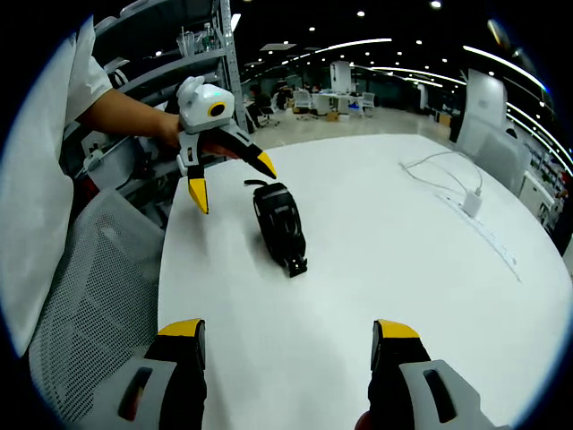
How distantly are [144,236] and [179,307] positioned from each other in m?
0.180

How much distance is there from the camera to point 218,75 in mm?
1049

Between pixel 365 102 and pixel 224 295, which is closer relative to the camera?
pixel 224 295

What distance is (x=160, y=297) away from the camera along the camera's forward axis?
210mm

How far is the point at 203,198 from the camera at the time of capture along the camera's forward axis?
22.4 centimetres

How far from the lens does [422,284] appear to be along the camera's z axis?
191 mm

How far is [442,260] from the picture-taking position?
0.686ft

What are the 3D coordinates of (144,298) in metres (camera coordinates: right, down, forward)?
(-0.226, 0.110, 0.217)

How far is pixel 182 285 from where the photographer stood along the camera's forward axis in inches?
8.81

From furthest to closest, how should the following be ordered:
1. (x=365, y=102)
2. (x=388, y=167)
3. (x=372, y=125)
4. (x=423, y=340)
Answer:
(x=365, y=102) > (x=372, y=125) > (x=388, y=167) > (x=423, y=340)

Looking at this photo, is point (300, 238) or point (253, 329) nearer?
point (253, 329)

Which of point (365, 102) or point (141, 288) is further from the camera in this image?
point (365, 102)

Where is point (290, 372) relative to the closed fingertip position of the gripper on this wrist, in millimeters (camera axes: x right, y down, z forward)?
(-3, 75, 17)

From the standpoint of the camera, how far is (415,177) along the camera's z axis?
1.236 ft

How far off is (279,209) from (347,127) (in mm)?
3615

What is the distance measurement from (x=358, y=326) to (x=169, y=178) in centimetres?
175.1

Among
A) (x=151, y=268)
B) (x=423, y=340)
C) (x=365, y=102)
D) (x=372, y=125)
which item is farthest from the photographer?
(x=365, y=102)

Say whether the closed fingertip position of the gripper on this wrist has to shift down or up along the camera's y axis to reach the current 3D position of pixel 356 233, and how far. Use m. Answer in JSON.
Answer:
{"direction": "up", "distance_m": 0.054}

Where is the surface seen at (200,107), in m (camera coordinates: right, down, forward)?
(-0.119, -0.162, 0.197)

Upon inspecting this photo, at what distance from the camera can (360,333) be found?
16.4 centimetres

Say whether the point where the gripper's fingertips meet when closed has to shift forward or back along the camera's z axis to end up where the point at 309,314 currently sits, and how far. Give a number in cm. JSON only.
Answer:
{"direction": "forward", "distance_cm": 6.2}

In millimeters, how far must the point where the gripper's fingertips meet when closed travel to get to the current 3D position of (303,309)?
73

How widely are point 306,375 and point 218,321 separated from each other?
0.368 ft

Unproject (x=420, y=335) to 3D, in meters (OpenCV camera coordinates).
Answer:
(0.144, 0.118, 0.146)

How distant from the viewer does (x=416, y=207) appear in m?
0.298

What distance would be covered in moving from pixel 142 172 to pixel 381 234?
1209 millimetres

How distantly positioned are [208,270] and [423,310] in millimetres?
284
